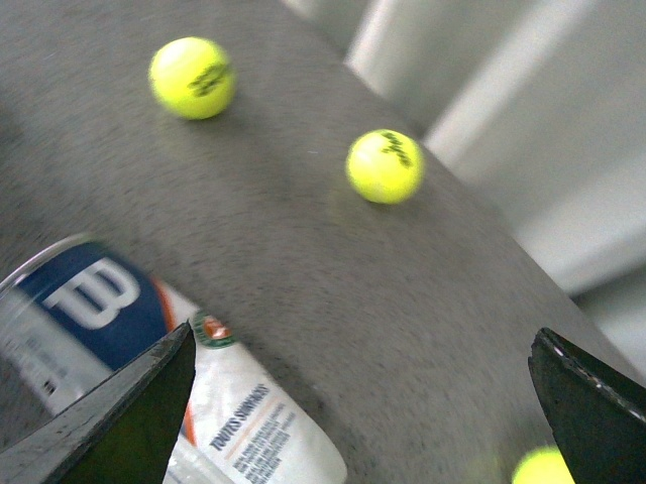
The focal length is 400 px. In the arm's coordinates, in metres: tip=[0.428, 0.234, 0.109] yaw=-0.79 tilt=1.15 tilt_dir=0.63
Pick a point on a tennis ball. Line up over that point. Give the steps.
Tennis ball: at (192, 78)
Where the gripper would land: (247, 431)
Gap right in the picture: about -0.080 m
Gap up in the picture: about 0.263 m
Picture right, in the arm's axes = (cos(yaw), sin(yaw)) = (cos(-0.79), sin(-0.79)) = (0.704, -0.710)
Picture up, in the arm's axes = (-sin(yaw), cos(yaw)) = (0.710, 0.704)
Move = gap right * picture right + gap up * picture up = -0.080 * (0.704, -0.710) + 0.263 * (0.710, 0.704) = (0.130, 0.242) m
Target = tip + move = (0.428, 0.234) + (0.130, 0.242) = (0.558, 0.476) m
Distance to move = sqrt(0.130^2 + 0.242^2) = 0.275 m
Lined up before the move (within 0.02 m)? 0.275 >= 0.02, so no
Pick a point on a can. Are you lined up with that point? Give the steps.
Can: at (82, 312)
Where the gripper would land: (247, 431)
Gap right in the picture: about -0.096 m
Gap up in the picture: about 0.050 m
Picture right, in the arm's axes = (cos(yaw), sin(yaw)) = (cos(-0.79), sin(-0.79)) = (0.704, -0.710)
Picture up, in the arm's axes = (-sin(yaw), cos(yaw)) = (0.710, 0.704)
Move = gap right * picture right + gap up * picture up = -0.096 * (0.704, -0.710) + 0.050 * (0.710, 0.704) = (-0.032, 0.103) m
Target = tip + move = (0.428, 0.234) + (-0.032, 0.103) = (0.396, 0.337) m
Distance to move = sqrt((-0.032)^2 + 0.103^2) = 0.108 m
Lined up (within 0.02 m)? 0.108 >= 0.02, so no
